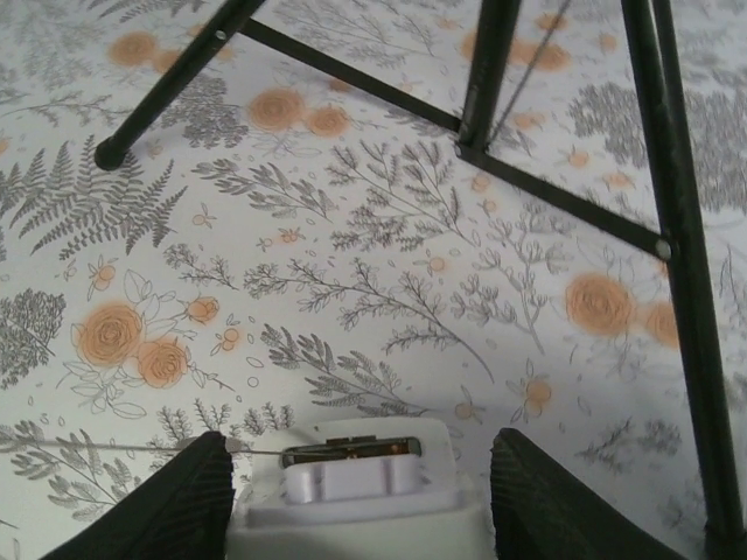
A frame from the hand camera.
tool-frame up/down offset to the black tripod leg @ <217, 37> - 3 inches up
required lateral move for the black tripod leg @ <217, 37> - left
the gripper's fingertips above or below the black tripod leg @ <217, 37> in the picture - below
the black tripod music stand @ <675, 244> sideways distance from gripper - 4 inches right
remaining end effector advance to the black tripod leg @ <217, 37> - 8 inches
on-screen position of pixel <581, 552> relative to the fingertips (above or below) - below
